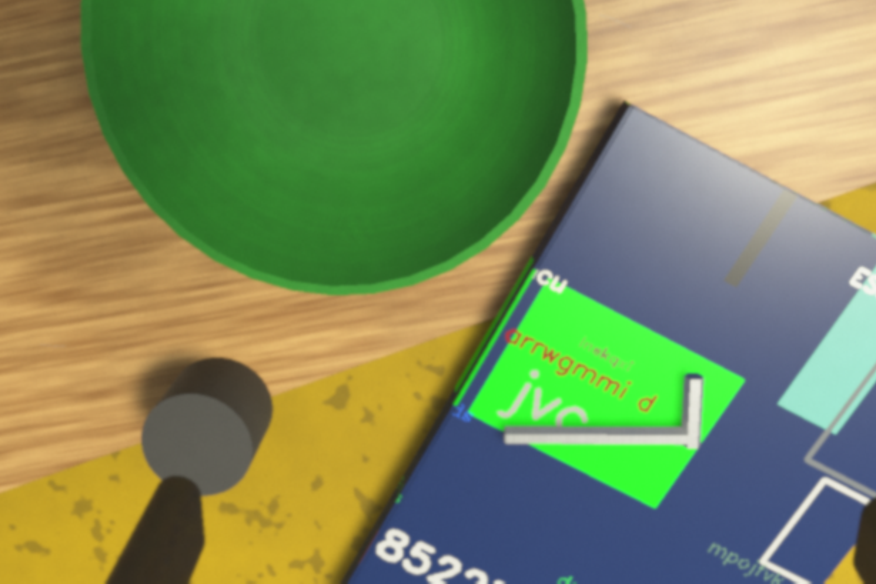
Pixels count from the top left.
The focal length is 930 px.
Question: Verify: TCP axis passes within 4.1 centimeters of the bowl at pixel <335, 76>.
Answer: Nope

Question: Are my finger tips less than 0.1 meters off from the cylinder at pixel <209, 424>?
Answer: Nope

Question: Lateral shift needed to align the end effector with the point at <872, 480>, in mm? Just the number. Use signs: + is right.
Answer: +128

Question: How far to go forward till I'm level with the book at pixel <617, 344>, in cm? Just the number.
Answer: 16.7

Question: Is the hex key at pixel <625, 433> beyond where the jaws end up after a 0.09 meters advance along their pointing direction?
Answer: Yep

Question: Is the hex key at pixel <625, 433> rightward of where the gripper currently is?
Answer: Yep

